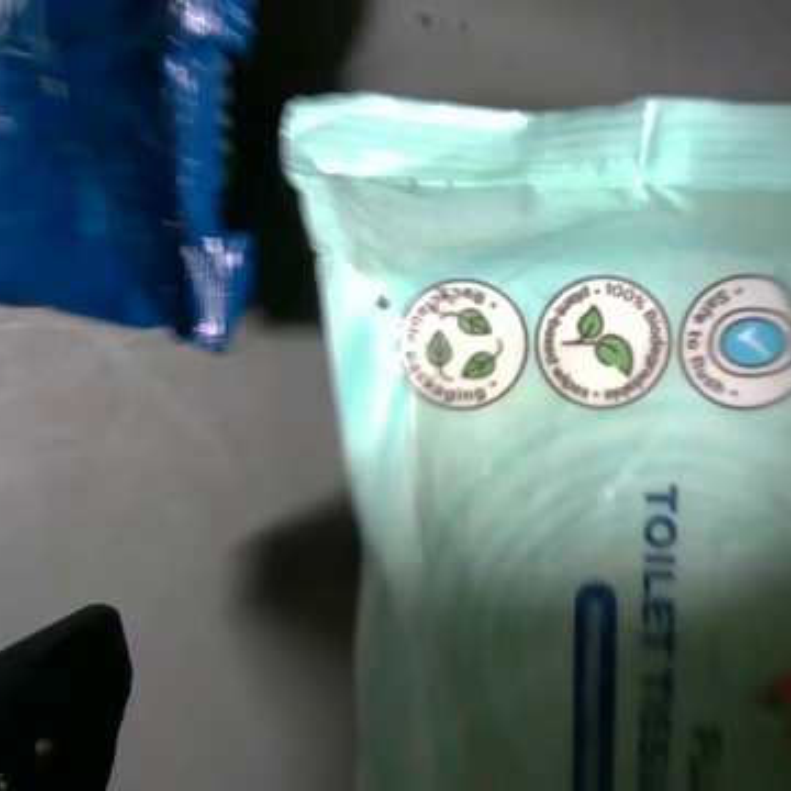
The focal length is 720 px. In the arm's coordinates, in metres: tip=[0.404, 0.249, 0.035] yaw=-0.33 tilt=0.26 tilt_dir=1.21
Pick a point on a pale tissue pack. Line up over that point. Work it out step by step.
Pale tissue pack: at (640, 284)
Spot straight below the gripper: (456, 648)
Gap right in the image ~ 0.020 m
Gap up in the image ~ 0.049 m
Image right, in the arm's axes = (cos(yaw), sin(yaw)) = (cos(-0.33), sin(-0.33)) = (0.946, -0.324)
Image up, in the arm's axes = (-sin(yaw), cos(yaw)) = (0.324, 0.946)
Move = gap right * image right + gap up * image up = 0.020 * (0.946, -0.324) + 0.049 * (0.324, 0.946) = (0.035, 0.040) m
New position = tip + move = (0.404, 0.249) + (0.035, 0.040) = (0.439, 0.289) m
Distance to move = sqrt(0.035**2 + 0.040**2) = 0.053 m
Lined up before the move (within 0.02 m)? 0.053 >= 0.02, so no
